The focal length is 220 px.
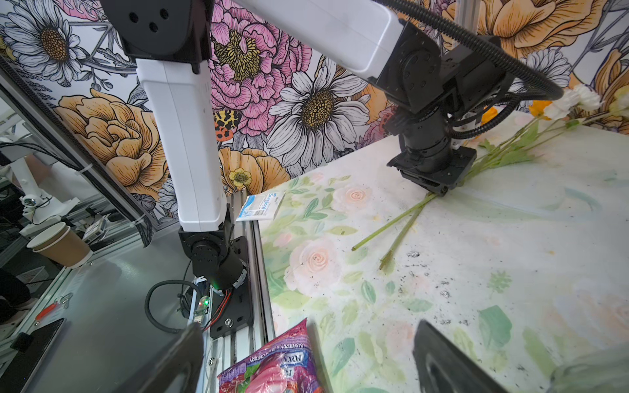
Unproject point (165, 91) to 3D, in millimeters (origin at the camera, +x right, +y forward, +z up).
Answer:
(-135, 207, 103)

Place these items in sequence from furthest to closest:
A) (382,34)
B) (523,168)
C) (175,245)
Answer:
(175,245)
(523,168)
(382,34)

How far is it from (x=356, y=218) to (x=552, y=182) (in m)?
0.331

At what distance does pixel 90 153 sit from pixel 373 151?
705 millimetres

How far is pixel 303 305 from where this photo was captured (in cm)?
34.6

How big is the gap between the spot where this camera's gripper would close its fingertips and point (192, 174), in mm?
230

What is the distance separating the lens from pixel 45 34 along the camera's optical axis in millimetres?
411

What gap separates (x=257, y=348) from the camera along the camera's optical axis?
320 mm

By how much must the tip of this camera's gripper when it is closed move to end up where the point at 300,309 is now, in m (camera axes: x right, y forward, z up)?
(-0.012, 0.249, -0.098)

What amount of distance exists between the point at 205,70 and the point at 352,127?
1.695ft

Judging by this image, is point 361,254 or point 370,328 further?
point 361,254

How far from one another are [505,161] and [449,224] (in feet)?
0.619

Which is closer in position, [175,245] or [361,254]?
[361,254]

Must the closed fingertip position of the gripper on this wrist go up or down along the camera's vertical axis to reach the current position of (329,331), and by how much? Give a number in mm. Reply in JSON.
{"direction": "down", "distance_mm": 111}

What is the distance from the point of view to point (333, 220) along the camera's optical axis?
0.464 m

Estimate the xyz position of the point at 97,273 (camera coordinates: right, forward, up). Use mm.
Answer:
(-564, 586, -161)

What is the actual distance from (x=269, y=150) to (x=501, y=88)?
51.0cm

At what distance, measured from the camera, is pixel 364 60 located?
227mm

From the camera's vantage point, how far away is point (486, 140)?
0.498m

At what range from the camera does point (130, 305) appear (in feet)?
1.516

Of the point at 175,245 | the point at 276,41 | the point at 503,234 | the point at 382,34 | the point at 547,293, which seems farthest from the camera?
the point at 175,245

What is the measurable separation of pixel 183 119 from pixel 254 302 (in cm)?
28.3

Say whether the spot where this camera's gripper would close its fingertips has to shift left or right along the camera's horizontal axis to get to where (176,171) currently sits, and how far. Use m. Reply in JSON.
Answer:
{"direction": "left", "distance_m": 0.151}

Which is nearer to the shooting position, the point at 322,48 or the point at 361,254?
the point at 322,48

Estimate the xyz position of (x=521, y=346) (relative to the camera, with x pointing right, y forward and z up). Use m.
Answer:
(0.232, 0.239, -0.140)

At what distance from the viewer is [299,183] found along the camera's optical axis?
0.608 m

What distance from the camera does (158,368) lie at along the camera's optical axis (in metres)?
0.067
